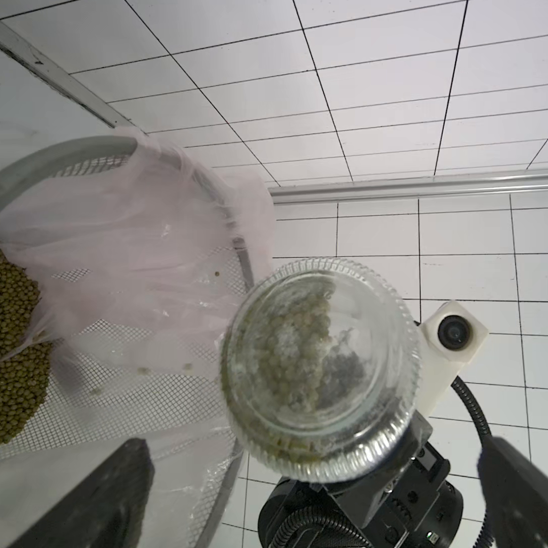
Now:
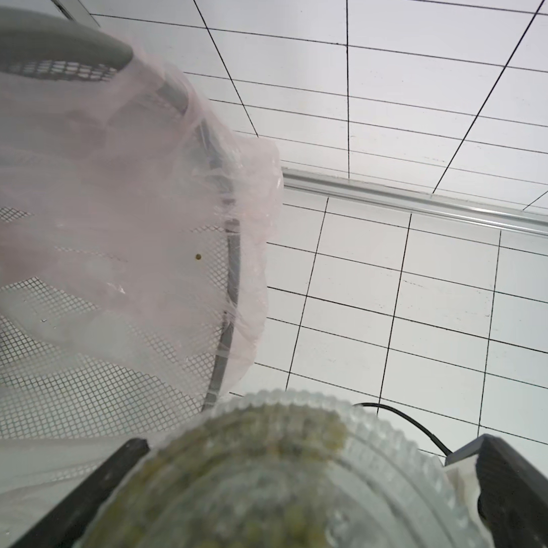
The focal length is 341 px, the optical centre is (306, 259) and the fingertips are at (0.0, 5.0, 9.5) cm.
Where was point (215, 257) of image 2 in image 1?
[231, 272]
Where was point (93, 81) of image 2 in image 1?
[116, 166]
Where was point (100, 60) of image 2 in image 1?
[117, 152]
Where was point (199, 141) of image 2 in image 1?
[197, 185]
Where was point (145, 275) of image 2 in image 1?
[180, 297]
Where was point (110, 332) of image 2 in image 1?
[164, 349]
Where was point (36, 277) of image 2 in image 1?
[101, 319]
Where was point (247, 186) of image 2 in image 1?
[241, 210]
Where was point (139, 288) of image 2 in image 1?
[178, 309]
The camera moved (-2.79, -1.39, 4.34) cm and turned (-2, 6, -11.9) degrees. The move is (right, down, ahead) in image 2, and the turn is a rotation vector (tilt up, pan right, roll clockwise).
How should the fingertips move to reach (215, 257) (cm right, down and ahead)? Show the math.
In image 1: (231, 272)
Lens distortion: small
With the camera's turn undone = (231, 272) rotated by (2, -6, 11.9) degrees = (193, 240)
Disparity in x = 193 - 215 = -22 px
Pixels from centre = 193 - 306 = -113 px
Depth = (focal length · move right - pixels from centre · move ahead) / disparity = (341 · (-2.79) - (-113) · 4.34) / (-22) = (-951.39 - (-490.42)) / (-22) = -460.97 / (-22) = 21.0 cm
Right of the camera = (x - centre x) · depth / focal length = (215 - 306) · 21.0 / 341 = -5.6 cm
Down from the camera = (y - centre y) · depth / focal length = (257 - 259) · 21.0 / 341 = -0.1 cm
Offset = (right, down, depth) - fingertips = (-5.6, -0.1, 21.0) - (0.0, 5.0, 9.5) = (-5.6, -5.1, 11.5) cm
Between the fingers? no
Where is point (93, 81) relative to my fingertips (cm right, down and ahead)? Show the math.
In image 1: (116, 166)
Lens distortion: small, but non-square pixels can throw off triangulation
Depth ≈ 10.0 cm
Right of the camera ≈ -6.3 cm
Down from the camera ≈ -4.9 cm
Offset = (right, down, depth) - fingertips = (-6.3, -4.9, 10.0) - (0.0, 5.0, 9.5) = (-6.3, -9.9, 0.5) cm
Between the fingers? no
